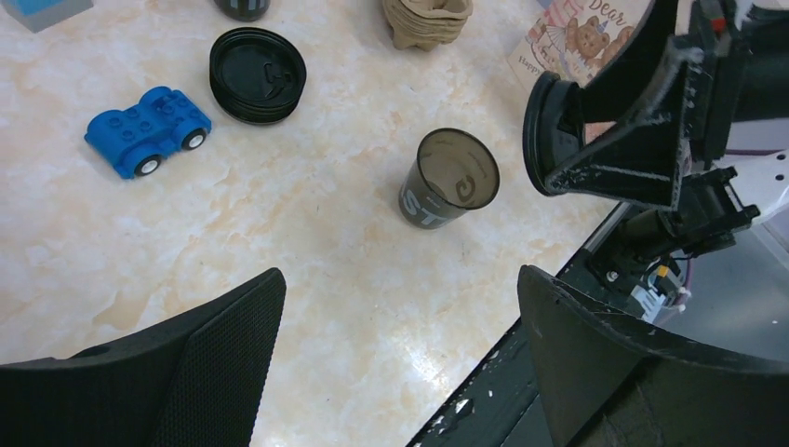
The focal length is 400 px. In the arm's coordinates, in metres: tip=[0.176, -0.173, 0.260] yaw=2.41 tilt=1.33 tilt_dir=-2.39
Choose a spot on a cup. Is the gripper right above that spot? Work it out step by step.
Cup: pixel (450, 185)
Spot straight below the gripper: (309, 357)
Offset right in the picture ≈ 0.112 m
Offset up in the picture ≈ 0.160 m
Picture right, in the arm's axes = (cos(yaw), sin(yaw)) = (cos(2.41), sin(2.41)) = (-0.744, 0.668)
Picture up, in the arm's axes = (-sin(yaw), cos(yaw)) = (-0.668, -0.744)
Move = offset right × picture right + offset up × picture up = 0.112 × (-0.744, 0.668) + 0.160 × (-0.668, -0.744) = (-0.190, -0.044) m
Target = tip + move = (0.176, -0.173) + (-0.190, -0.044) = (-0.014, -0.217) m
Distance to move = √((-0.190)² + (-0.044)²) = 0.195 m
Lined up (within 0.02 m)? 0.195 ≥ 0.02, so no
